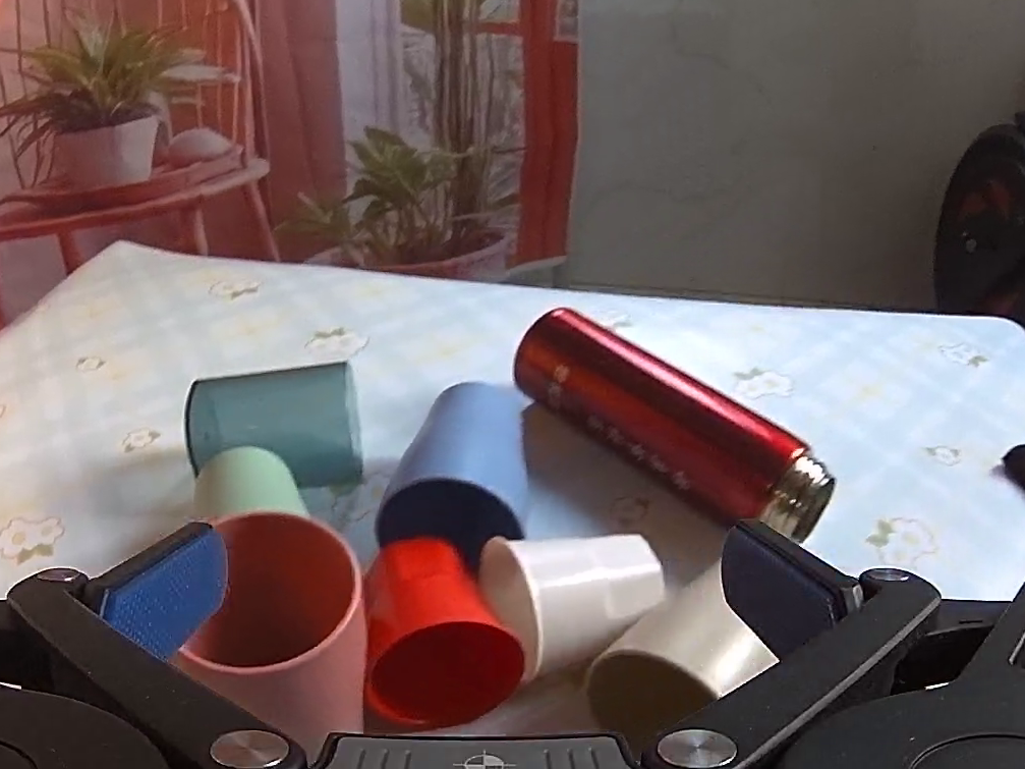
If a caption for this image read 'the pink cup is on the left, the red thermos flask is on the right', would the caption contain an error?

No.

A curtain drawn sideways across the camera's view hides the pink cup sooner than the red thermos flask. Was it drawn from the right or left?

Left.

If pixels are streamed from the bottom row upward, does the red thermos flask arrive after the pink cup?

Yes.

